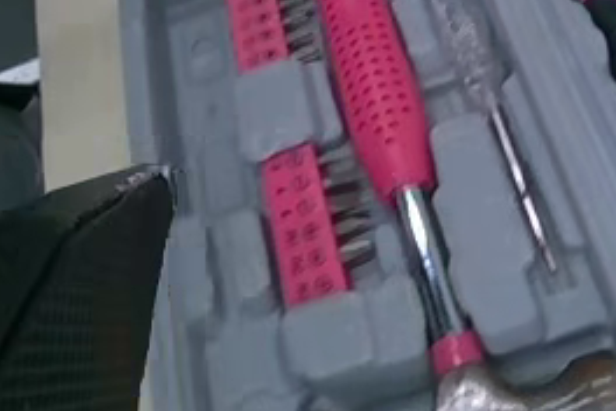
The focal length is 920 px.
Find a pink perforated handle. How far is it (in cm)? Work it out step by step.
Position in the image: (379, 96)
Edge pixels: (334, 71), (403, 52)
Size in pixels = sqrt((403 - 334)^2 + (71 - 52)^2) = 72 px
True size ≈ 2.1 cm
Depth = focal length * true size / size in pixels = 920 * 2.1 / 72 = 26.8 cm
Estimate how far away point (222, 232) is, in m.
0.25
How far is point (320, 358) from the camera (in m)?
0.22
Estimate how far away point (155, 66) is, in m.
0.29
